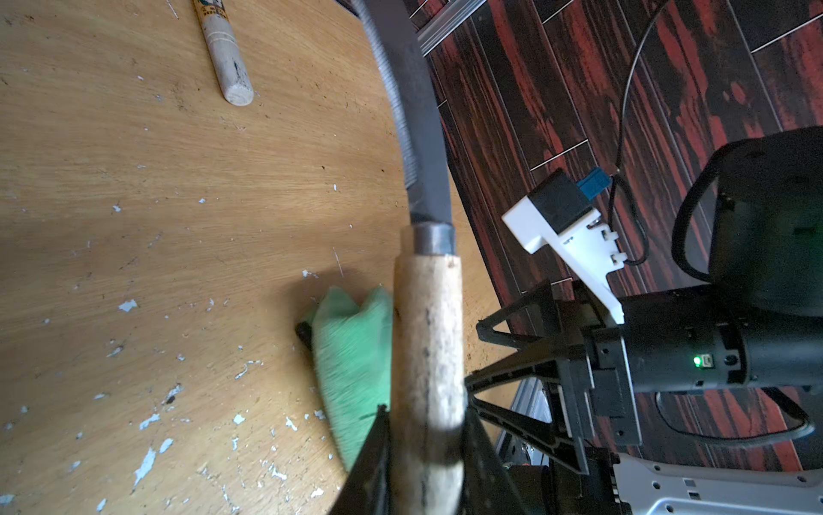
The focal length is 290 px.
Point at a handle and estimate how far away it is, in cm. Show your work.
Location: (427, 412)
Endpoints: (392, 370), (464, 372)
Span in the image = √((464 − 392)² + (372 − 370)²) = 72 px
Real span ≈ 1.9 cm
Distance from the camera = focal length × real span ÷ span in the image = 290 × 1.9 ÷ 72 = 7.7 cm
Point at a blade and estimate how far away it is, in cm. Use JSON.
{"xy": [409, 93], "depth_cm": 7.1}
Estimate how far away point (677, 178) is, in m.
0.488
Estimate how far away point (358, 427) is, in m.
0.212
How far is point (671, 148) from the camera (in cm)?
48.6
